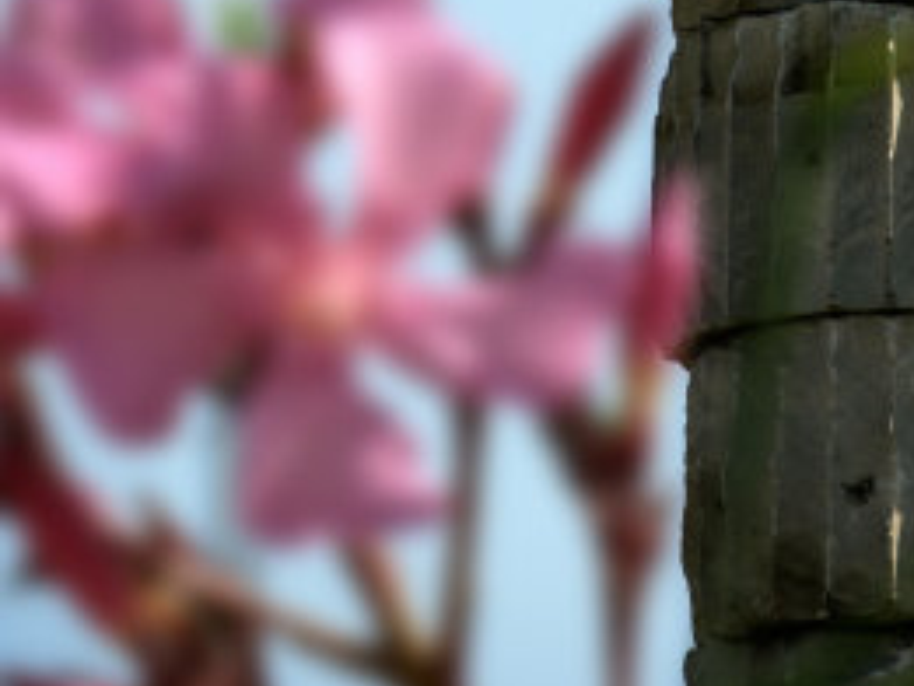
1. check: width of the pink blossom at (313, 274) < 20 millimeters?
No
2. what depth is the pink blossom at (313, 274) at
446 millimeters
